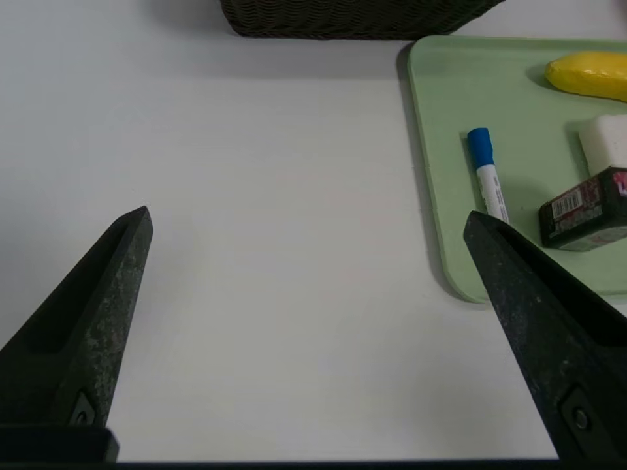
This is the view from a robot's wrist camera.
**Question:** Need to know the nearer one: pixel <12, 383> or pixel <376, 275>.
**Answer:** pixel <12, 383>

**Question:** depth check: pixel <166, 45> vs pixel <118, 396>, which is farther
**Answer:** pixel <166, 45>

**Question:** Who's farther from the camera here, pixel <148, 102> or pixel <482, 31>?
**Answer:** pixel <482, 31>

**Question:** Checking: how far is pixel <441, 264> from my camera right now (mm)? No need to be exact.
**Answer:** roughly 365 millimeters

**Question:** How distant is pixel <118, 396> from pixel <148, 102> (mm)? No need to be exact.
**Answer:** roughly 250 millimeters

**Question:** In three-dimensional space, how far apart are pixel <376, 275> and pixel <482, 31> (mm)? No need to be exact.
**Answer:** roughly 300 millimeters

